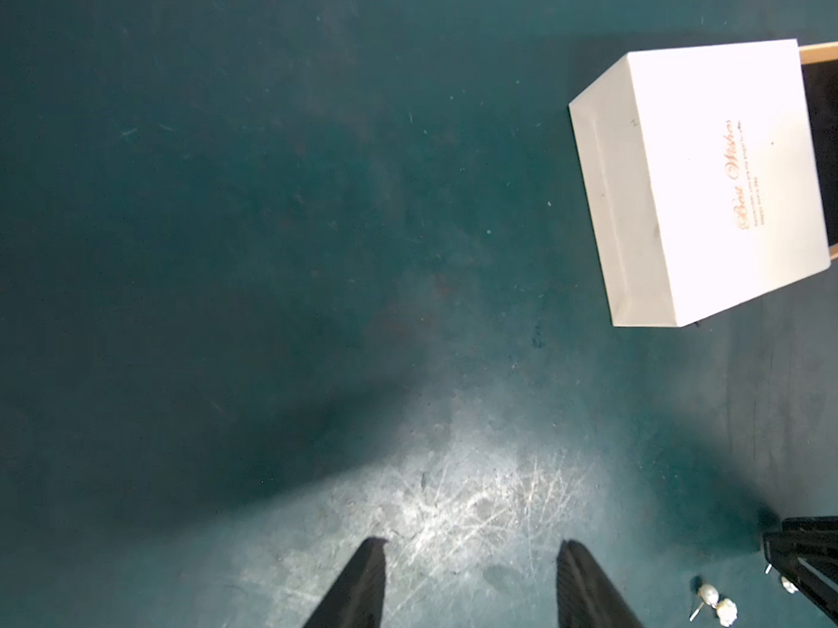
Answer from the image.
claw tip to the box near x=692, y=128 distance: 0.155 meters
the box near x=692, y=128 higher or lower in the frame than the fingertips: higher
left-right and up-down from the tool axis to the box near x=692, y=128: 0.081 meters to the right and 0.085 meters up
